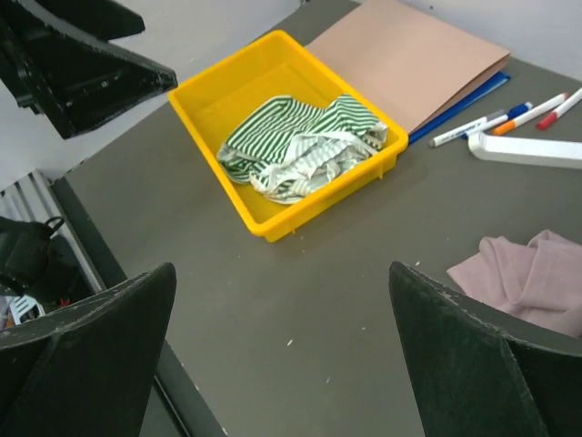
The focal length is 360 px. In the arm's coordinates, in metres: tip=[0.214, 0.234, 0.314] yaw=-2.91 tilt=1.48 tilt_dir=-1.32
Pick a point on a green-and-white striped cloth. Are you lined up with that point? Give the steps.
Green-and-white striped cloth: pixel (292, 146)
Spot straight below the gripper: (337, 390)
Gap right in the image ≈ -0.038 m
Gap up in the image ≈ 0.321 m
Image right, in the arm's axes = (cos(yaw), sin(yaw)) = (cos(-2.91), sin(-2.91)) = (-0.973, -0.230)
Image up, in the arm's axes = (-sin(yaw), cos(yaw)) = (0.230, -0.973)
Move = gap right × image right + gap up × image up = -0.038 × (-0.973, -0.230) + 0.321 × (0.230, -0.973) = (0.111, -0.304) m
Goal = tip + move = (0.214, 0.234) + (0.111, -0.304) = (0.325, -0.070) m
Distance to move = √(0.111² + (-0.304)²) = 0.324 m
Lined up (within 0.02 m)? 0.324 ≥ 0.02, so no
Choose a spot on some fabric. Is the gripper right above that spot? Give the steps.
Fabric: pixel (532, 281)
Spot straight below the gripper: (337, 390)
Gap right in the image ≈ 0.215 m
Gap up in the image ≈ 0.090 m
Image right, in the arm's axes = (cos(yaw), sin(yaw)) = (cos(-2.91), sin(-2.91)) = (-0.973, -0.230)
Image up, in the arm's axes = (-sin(yaw), cos(yaw)) = (0.230, -0.973)
Move = gap right × image right + gap up × image up = 0.215 × (-0.973, -0.230) + 0.090 × (0.230, -0.973) = (-0.188, -0.137) m
Goal = tip + move = (0.214, 0.234) + (-0.188, -0.137) = (0.026, 0.097) m
Distance to move = √((-0.188)² + (-0.137)²) = 0.233 m
Lined up (within 0.02 m)? 0.233 ≥ 0.02, so no
